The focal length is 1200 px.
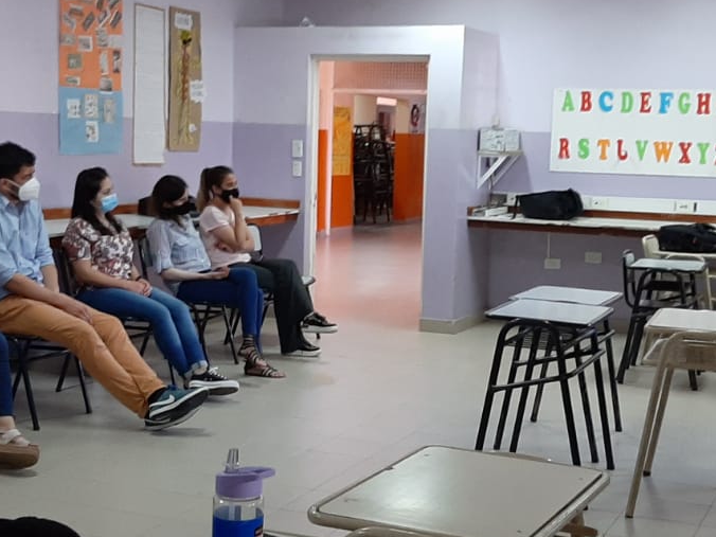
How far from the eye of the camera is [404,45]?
848cm

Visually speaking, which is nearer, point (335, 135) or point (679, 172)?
point (679, 172)

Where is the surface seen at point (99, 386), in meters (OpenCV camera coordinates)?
(-1.42, 0.64, 6.55)

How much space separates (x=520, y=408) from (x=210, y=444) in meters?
1.41

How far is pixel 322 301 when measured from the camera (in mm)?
9764

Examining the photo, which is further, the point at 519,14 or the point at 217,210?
the point at 519,14

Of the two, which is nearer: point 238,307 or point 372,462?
point 372,462

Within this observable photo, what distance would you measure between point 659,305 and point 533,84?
2.68 metres

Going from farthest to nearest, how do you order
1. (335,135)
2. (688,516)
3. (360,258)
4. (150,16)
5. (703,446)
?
(335,135), (360,258), (150,16), (703,446), (688,516)

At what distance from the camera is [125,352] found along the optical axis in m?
5.58

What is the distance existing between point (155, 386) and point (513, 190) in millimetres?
4513

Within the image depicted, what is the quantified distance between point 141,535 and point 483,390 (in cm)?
285

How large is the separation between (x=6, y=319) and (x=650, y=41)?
534 cm

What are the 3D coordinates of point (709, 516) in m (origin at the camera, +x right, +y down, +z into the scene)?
(1.31, 0.92, 4.43)

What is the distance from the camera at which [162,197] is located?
6825 mm

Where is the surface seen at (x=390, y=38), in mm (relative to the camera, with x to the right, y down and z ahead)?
(230, -1629, 8527)

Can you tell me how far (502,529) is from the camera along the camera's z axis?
214 cm

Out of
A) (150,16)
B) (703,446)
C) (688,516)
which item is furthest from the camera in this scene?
(150,16)

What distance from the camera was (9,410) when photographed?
5.11 m

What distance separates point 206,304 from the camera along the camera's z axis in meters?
7.01

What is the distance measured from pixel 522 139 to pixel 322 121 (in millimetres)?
6153

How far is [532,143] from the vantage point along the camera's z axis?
9.19 m

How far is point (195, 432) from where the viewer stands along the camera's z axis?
18.1 ft
